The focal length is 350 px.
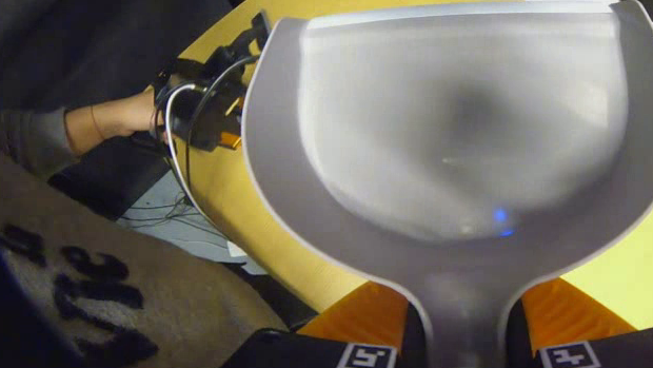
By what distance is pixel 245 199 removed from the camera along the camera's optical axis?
1.842 feet

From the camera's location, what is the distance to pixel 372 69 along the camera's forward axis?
0.169 meters

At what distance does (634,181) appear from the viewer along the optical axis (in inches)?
3.88

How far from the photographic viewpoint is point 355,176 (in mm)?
173

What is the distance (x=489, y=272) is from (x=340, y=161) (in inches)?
3.75

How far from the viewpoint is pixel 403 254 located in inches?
5.64

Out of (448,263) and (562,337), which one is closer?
(562,337)

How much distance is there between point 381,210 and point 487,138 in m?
0.067

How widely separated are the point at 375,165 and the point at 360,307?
0.084 m

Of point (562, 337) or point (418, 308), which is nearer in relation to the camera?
point (562, 337)

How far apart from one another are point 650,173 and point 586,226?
39mm

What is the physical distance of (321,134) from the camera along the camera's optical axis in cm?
18.0

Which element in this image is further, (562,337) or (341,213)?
(341,213)

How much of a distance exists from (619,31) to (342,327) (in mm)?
203

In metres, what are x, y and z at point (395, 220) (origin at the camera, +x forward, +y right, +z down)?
(0.163, 0.033, 0.021)

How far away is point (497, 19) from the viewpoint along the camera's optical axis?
133 millimetres

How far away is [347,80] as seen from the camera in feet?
0.574

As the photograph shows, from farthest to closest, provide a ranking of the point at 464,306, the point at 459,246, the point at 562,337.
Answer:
the point at 459,246, the point at 464,306, the point at 562,337

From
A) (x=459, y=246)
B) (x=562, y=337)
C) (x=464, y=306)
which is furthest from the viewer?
(x=459, y=246)

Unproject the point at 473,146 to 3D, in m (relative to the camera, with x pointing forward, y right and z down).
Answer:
(0.153, 0.072, -0.020)

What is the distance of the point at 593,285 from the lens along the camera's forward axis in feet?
1.241

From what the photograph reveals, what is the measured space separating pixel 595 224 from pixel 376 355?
10.5 cm

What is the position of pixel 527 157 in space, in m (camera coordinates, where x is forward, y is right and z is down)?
(0.141, 0.095, -0.012)
